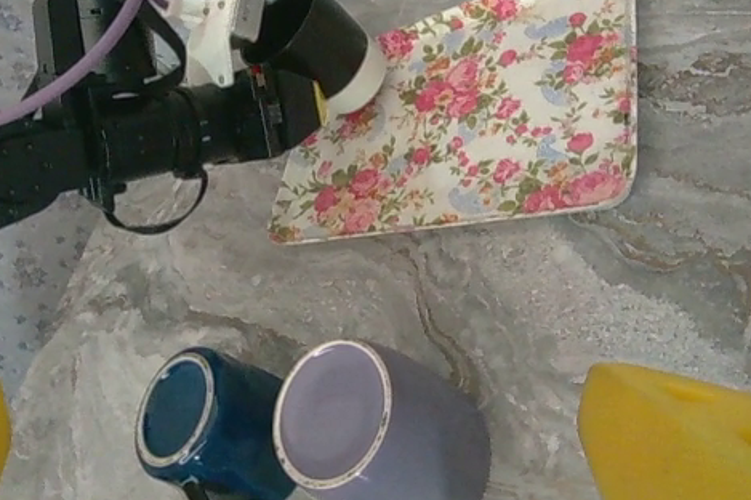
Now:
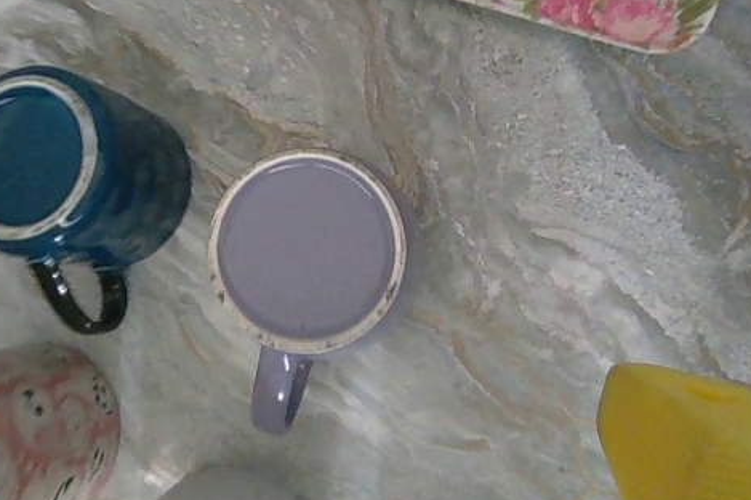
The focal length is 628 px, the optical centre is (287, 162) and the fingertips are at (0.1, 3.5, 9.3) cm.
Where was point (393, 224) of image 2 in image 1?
[380, 371]
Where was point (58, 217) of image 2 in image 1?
[192, 440]
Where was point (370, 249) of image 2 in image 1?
[370, 395]
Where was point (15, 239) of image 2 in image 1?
[168, 464]
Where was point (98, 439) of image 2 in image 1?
out of view
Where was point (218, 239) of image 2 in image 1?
[280, 421]
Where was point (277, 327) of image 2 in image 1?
[319, 473]
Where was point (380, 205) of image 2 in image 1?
[371, 363]
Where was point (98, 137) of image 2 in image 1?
[214, 379]
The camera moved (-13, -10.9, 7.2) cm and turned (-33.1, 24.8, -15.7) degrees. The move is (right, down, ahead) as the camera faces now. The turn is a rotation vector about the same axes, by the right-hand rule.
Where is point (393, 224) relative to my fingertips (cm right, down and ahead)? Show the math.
Same point in image 1: (380, 371)
Lens distortion: small
Corrected for the turn = (380, 371) rotated by (33.1, -24.8, 15.7) degrees = (89, -25)
Disparity in x = 89 − 393 = -304 px
Pixels from centre = 89 − 287 = -198 px
Depth = (focal length × move right − pixels from centre × move ahead) / disparity = (628 × (-13) − (-198) × 7.2) / (-304) = (-8164 − (-1425.6)) / (-304) = -6738.4 / (-304) = 22.2 cm
Right of the camera = (x − centre x) × depth / focal length = (393 − 287) × 22.2 / 628 = 3.7 cm
Down from the camera = (y − centre y) × depth / focal length = (224 − 162) × 22.2 / 628 = 2.2 cm
From the fingertips = (right, down, depth) − fingertips = (3.7, 2.2, 22.2) − (0.1, 3.5, 9.3) = (3.6, -1.3, 12.9) cm
Is that point where the fingertips would close? no
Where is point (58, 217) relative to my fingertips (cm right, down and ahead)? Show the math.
Same point in image 1: (192, 440)
Lens distortion: small
Corrected for the turn = (192, 440) rotated by (33.1, -24.8, 15.7) degrees = (-145, -9)
Disparity in y = -9 − 217 = -226 px
Pixels from centre = -9 − 162 = -171 px
Depth = (focal length × move down − pixels from centre × move ahead) / disparity = (628 × (-10.9) − (-171) × 7.2) / (-226) = (-6845.2 − (-1231.2)) / (-226) = -5614 / (-226) = 24.8 cm
Right of the camera = (x − centre x) × depth / focal length = (58 − 287) × 24.8 / 628 = -9.0 cm
Down from the camera = (y − centre y) × depth / focal length = (217 − 162) × 24.8 / 628 = 2.2 cm
From the fingertips = (right, down, depth) − fingertips = (-9.0, 2.2, 24.8) − (0.1, 3.5, 9.3) = (-9.1, -1.3, 15.5) cm
Is that point where the fingertips would close? no
